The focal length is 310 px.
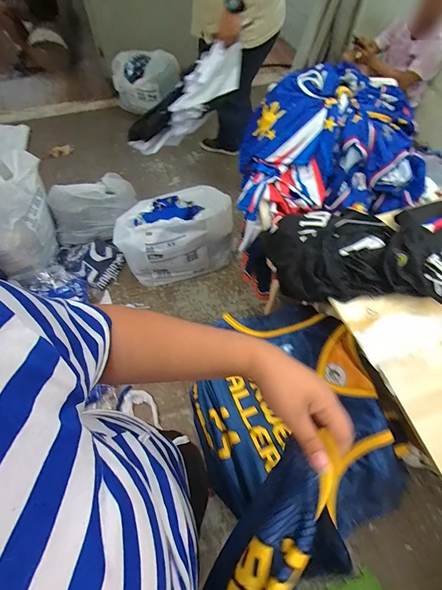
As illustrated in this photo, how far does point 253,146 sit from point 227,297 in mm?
733

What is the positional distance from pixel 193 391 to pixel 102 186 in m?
1.122

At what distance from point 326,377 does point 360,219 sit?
39.1cm

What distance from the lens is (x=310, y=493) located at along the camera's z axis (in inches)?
11.63

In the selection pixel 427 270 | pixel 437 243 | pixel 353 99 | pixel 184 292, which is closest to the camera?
pixel 427 270

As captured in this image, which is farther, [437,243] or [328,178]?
[328,178]

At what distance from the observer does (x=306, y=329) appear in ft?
2.564

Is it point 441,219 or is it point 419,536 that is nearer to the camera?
point 441,219

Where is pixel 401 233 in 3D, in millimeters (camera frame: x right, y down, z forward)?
(420, -143, 710)

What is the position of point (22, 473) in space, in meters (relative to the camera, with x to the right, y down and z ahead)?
(-0.087, 0.078, 0.134)

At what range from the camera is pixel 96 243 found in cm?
158.8

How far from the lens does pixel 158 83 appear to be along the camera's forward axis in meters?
1.895

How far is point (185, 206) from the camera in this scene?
1.365 m

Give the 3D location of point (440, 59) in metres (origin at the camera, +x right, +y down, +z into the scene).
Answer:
(1.258, -1.352, 1.751)

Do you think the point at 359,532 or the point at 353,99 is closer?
the point at 353,99

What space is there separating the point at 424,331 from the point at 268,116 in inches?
28.49

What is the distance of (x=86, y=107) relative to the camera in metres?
2.196

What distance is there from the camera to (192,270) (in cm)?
144.4

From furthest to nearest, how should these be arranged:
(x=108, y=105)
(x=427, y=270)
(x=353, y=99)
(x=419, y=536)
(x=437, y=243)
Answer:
(x=108, y=105), (x=419, y=536), (x=353, y=99), (x=437, y=243), (x=427, y=270)

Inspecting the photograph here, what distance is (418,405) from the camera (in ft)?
1.979

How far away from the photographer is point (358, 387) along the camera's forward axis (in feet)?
2.232

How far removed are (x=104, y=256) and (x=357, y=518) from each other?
1413mm

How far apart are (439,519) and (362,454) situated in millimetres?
738
